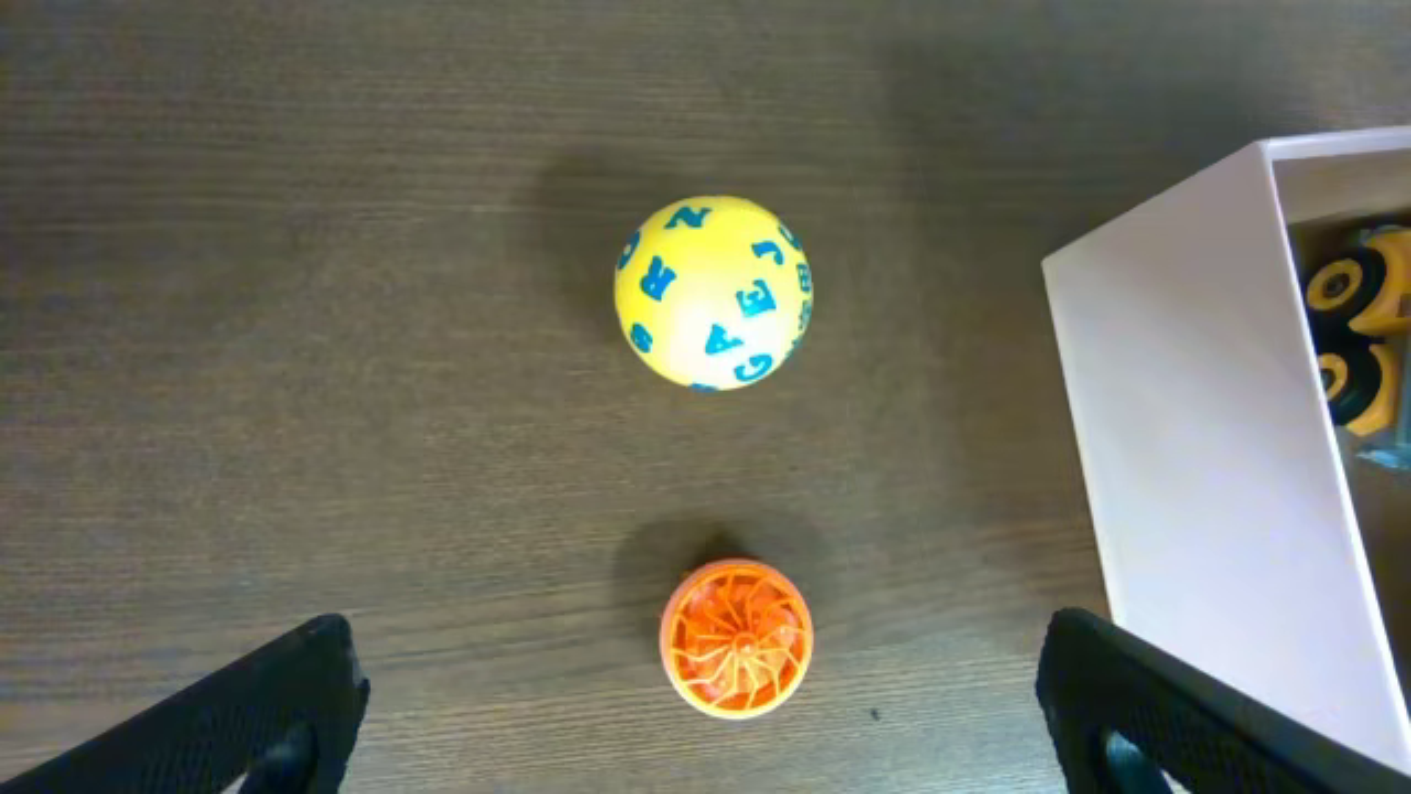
the yellow ball depth - 21.6 centimetres
the yellow ball width, estimated - 6.3 centimetres
the orange disc breadth - 5.1 centimetres
